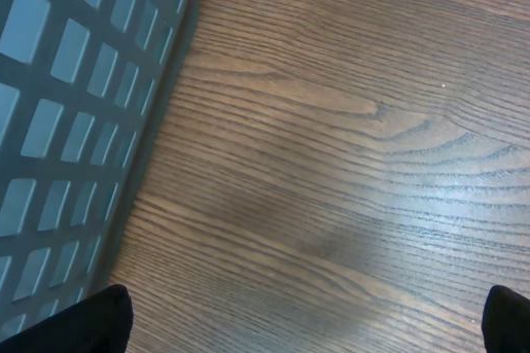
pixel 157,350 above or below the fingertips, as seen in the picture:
Below.
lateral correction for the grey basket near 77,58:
Left 102 mm.
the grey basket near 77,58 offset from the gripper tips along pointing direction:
90 mm.
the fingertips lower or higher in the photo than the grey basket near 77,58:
Lower.
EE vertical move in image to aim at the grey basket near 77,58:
Up.
